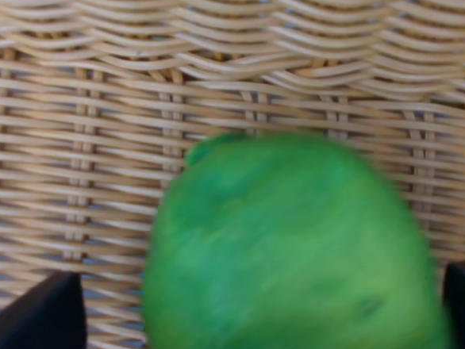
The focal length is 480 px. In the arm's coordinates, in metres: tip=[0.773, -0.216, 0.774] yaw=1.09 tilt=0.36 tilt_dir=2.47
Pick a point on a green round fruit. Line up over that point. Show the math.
Green round fruit: pixel (293, 247)
Spot straight below the gripper: (264, 293)
Gap right in the picture ≈ 0.004 m
Gap up in the picture ≈ 0.017 m
Picture right, in the arm's axes = (cos(yaw), sin(yaw)) = (cos(1.09), sin(1.09)) = (0.462, 0.887)
Picture up, in the arm's axes = (-sin(yaw), cos(yaw)) = (-0.887, 0.462)
Move = gap right × picture right + gap up × picture up = 0.004 × (0.462, 0.887) + 0.017 × (-0.887, 0.462) = (-0.013, 0.011) m
Goal = tip + move = (0.773, -0.216) + (-0.013, 0.011) = (0.760, -0.205) m
Length of the move = √((-0.013)² + 0.011²) = 0.017 m
Lined up before the move (within 0.02 m)? 0.017 < 0.02, so yes
